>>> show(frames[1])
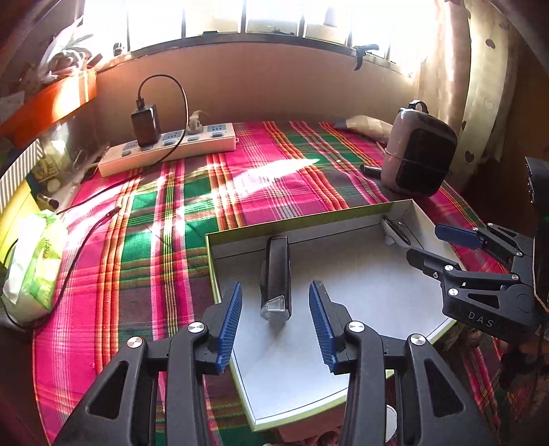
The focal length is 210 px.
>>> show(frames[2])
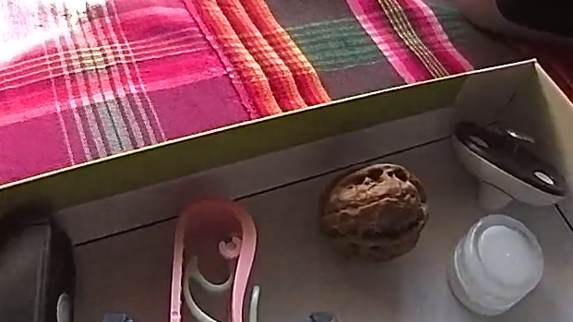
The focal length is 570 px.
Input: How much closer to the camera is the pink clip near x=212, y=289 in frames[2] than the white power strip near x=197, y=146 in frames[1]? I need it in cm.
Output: 15.7 centimetres
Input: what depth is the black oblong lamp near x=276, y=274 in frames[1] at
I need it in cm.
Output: ~15.3 centimetres
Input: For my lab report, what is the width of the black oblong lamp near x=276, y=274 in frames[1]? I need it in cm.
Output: ~2.2 centimetres
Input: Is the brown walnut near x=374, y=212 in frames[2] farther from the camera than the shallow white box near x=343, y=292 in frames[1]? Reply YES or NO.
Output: NO
